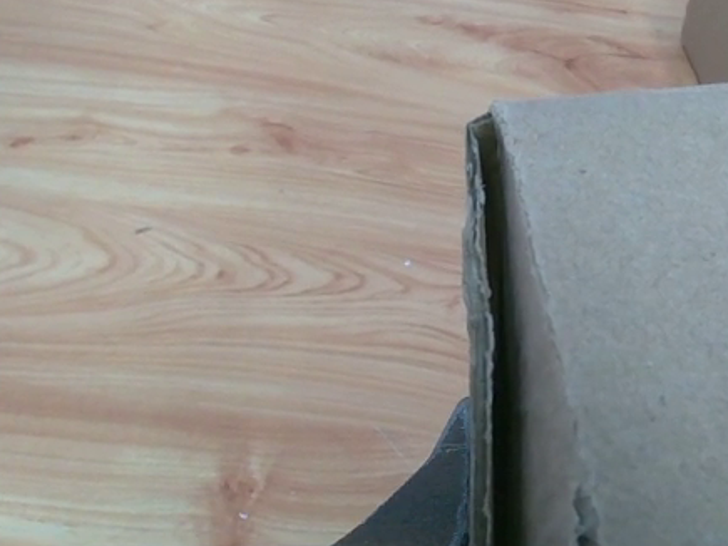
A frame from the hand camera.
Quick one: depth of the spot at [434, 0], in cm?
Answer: around 42.8 centimeters
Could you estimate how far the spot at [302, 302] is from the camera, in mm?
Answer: around 296 millimeters
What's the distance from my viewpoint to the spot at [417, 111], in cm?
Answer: around 36.6 centimeters
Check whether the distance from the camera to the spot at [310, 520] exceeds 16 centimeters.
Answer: yes
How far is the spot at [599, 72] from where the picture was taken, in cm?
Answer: around 38.1 centimeters
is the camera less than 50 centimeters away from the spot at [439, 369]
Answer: yes
